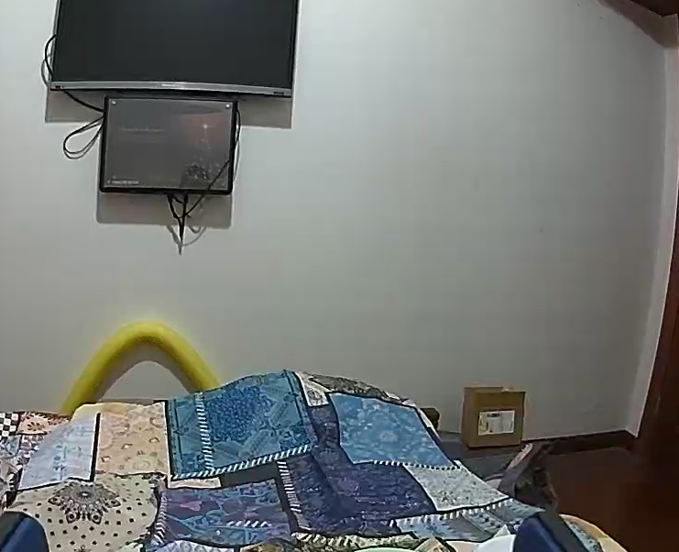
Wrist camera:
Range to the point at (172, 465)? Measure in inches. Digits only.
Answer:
34.2
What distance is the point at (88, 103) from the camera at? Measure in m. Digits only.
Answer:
1.526
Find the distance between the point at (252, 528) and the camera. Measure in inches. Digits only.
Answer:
24.0
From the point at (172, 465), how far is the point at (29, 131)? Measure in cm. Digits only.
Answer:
117.7
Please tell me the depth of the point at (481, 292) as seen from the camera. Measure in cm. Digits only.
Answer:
200.3
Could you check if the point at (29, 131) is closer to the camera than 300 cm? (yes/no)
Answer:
yes
